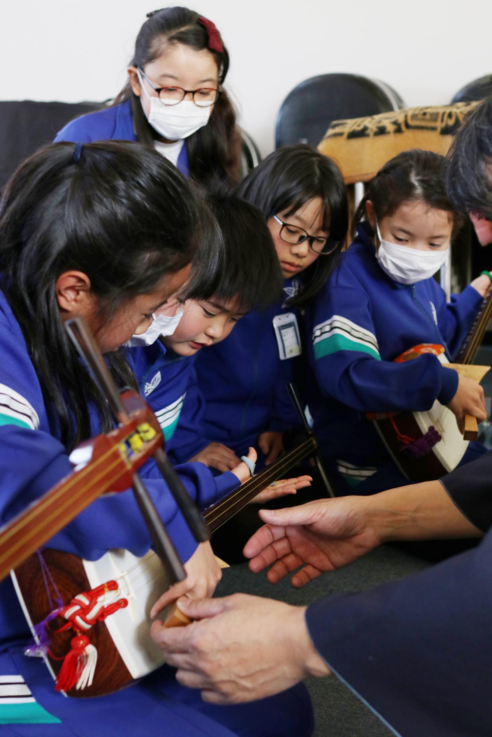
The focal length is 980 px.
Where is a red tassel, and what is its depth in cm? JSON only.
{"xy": [73, 664], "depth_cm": 101.9}
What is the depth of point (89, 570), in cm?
103.1
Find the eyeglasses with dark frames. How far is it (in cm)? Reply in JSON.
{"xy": [181, 93], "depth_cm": 167.2}
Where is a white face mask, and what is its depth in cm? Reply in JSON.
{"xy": [175, 116], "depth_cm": 168.4}
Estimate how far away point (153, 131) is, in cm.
174.3
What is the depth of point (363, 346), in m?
1.527
